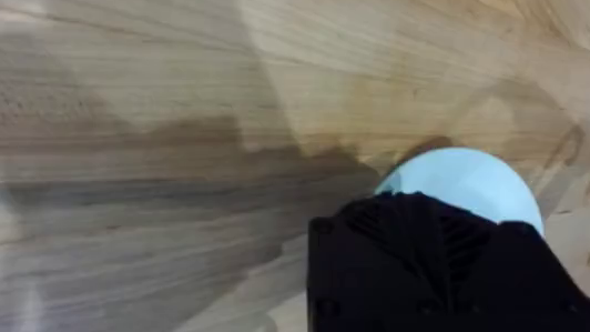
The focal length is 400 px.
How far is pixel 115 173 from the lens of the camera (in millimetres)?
128

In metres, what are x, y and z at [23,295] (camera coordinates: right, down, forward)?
(-0.083, 0.040, 0.124)

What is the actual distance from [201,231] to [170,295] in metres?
0.028

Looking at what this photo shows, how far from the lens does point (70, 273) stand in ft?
0.426

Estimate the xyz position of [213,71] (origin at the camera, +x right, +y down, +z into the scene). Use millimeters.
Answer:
(-27, -32, 136)

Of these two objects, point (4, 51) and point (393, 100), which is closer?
point (4, 51)

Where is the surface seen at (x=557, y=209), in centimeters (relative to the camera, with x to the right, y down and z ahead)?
(24.0, 4.0, 36.7)

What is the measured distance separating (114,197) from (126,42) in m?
0.048

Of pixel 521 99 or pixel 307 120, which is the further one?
pixel 521 99

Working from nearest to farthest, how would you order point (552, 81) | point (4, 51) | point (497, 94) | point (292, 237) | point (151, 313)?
point (4, 51)
point (151, 313)
point (292, 237)
point (497, 94)
point (552, 81)

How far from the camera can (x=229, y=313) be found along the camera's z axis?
0.573 feet

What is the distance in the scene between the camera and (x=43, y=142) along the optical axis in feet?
0.374

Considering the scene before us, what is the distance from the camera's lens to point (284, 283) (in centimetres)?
18.9

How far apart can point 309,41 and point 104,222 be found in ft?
0.318

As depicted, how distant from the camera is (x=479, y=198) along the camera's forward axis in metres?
0.221

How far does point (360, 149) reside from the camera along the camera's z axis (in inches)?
7.47

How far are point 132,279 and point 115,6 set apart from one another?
0.295 ft

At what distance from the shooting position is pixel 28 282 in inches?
4.86

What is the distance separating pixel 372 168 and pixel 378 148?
0.010 meters

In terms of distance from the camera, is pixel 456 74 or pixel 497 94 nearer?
pixel 456 74

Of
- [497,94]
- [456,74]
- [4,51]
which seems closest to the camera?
[4,51]

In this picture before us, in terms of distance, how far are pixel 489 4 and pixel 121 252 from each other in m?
0.210

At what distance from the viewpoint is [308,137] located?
0.556 feet
